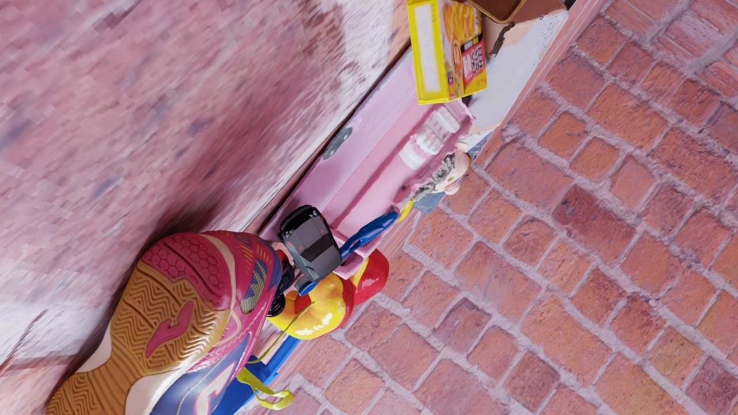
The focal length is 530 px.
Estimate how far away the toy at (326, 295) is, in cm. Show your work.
Edge pixels: (269, 321), (389, 263)
Real size across the view ≈ 18.9 cm
Size in pixels = sqrt((389 - 269)^2 + (321 - 263)^2) = 133 px
Distance from the camera = focal length * real size / size in pixels = 530 * 18.9 / 133 = 75.3 cm
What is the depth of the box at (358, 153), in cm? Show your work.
Edge pixels: (412, 54), (261, 236)
Real size across the view ≈ 23.6 cm
Size in pixels = sqrt((412 - 261)^2 + (236 - 54)^2) = 236 px
Distance from the camera = focal length * real size / size in pixels = 530 * 23.6 / 236 = 53.0 cm
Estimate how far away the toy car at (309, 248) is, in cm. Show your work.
Edge pixels: (292, 211), (330, 273)
Real size across the view ≈ 6.5 cm
Size in pixels = sqrt((330 - 292)^2 + (273 - 211)^2) = 73 px
Distance from the camera = focal length * real size / size in pixels = 530 * 6.5 / 73 = 47.2 cm
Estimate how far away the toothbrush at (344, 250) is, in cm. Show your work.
Edge pixels: (297, 290), (394, 211)
Real size across the view ≈ 12.6 cm
Size in pixels = sqrt((394 - 297)^2 + (290 - 211)^2) = 125 px
Distance from the camera = focal length * real size / size in pixels = 530 * 12.6 / 125 = 53.4 cm
